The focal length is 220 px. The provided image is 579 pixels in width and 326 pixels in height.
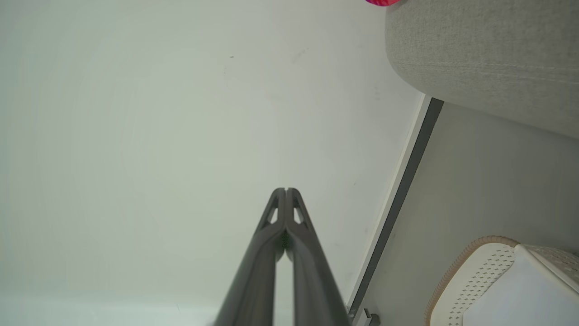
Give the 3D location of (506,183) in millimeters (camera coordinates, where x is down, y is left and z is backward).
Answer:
(6, -466, -448)

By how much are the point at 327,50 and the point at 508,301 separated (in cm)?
65.0

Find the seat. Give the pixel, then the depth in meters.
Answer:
(488, 59), 0.173 meters

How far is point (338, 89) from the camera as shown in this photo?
59.3 centimetres

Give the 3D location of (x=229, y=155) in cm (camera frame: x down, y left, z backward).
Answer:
(-7.5, 17.5, -66.0)

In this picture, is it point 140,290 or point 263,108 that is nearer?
point 263,108

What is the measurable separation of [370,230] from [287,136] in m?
0.480

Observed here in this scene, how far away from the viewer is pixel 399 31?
28.0cm

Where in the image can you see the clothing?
(382, 2)

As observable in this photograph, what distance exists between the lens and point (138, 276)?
85.6 centimetres

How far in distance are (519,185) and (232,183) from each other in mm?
704

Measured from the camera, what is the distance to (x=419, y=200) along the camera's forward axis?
716 millimetres

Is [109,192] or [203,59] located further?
[109,192]

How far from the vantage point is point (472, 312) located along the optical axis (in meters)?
0.426

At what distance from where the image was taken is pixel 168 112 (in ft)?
1.947

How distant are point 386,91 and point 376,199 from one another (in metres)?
0.354

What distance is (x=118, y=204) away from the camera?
709 mm

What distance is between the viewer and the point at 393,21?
11.47 inches

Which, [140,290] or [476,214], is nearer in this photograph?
[476,214]
